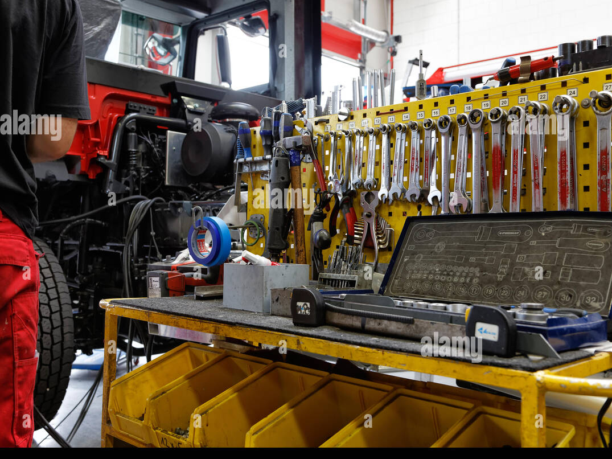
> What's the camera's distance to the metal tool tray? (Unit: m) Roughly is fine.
1.4 m.
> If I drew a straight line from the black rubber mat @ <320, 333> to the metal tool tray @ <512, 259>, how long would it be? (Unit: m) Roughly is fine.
0.4 m.
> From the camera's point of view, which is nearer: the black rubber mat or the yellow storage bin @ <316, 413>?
The black rubber mat.
